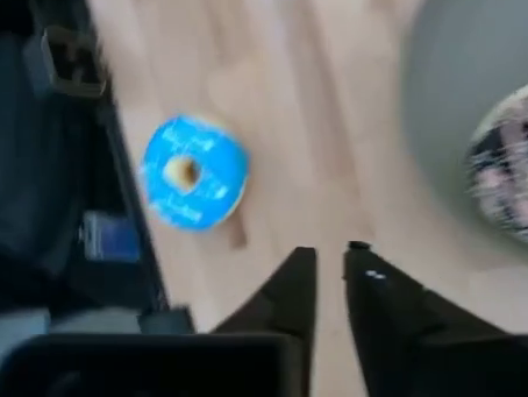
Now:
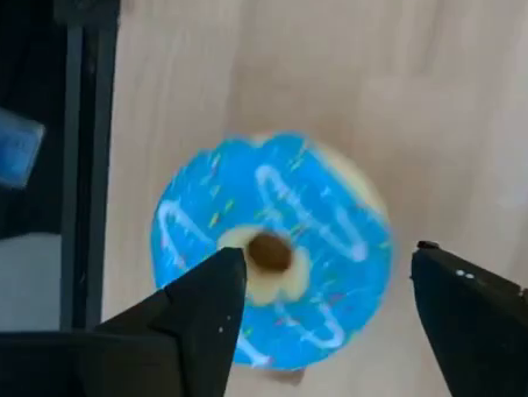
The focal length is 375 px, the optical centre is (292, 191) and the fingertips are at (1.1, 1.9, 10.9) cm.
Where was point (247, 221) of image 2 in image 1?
[171, 155]
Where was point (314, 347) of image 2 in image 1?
[215, 200]
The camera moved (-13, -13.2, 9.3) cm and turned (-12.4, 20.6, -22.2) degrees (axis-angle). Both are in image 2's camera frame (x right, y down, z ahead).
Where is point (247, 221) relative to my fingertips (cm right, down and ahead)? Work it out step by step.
Match in image 1: (171, 155)
Lens distortion: small
Without the rotation = (171, 155) rotated by (12.4, -20.6, 22.2) degrees = (32, -33)
Parallax in y = -33 - 221 = -254 px
Pixels from centre = -33 - 191 = -224 px
Depth = (focal length × move down - pixels from centre × move ahead) / parallax = (375 × (-13.2) - (-224) × 9.3) / (-254) = (-4950 - (-2083.2)) / (-254) = -2866.8 / (-254) = 11.3 cm
Right of the camera = (x - centre x) × depth / focal length = (247 - 292) × 11.3 / 375 = -1.4 cm
Down from the camera = (y - centre y) × depth / focal length = (221 - 191) × 11.3 / 375 = 0.9 cm
From the fingertips = (right, down, depth) - fingertips = (-1.4, 0.9, 11.3) - (1.1, 1.9, 10.9) = (-2.5, -1.0, 0.4) cm
Between the fingers? maybe
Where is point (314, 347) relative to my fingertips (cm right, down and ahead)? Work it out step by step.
Match in image 1: (215, 200)
Lens distortion: small
Without the rotation = (215, 200) rotated by (12.4, -20.6, 22.2) degrees = (75, 49)
Parallax in y = 49 - 347 = -298 px
Pixels from centre = 49 - 191 = -142 px
Depth = (focal length × move down - pixels from centre × move ahead) / parallax = (375 × (-13.2) - (-142) × 9.3) / (-298) = (-4950 - (-1320.6)) / (-298) = -3629.4 / (-298) = 12.2 cm
Right of the camera = (x - centre x) × depth / focal length = (314 - 292) × 12.2 / 375 = 0.7 cm
Down from the camera = (y - centre y) × depth / focal length = (347 - 191) × 12.2 / 375 = 5.1 cm
From the fingertips = (right, down, depth) - fingertips = (0.7, 5.1, 12.2) - (1.1, 1.9, 10.9) = (-0.4, 3.2, 1.3) cm
Between the fingers? no
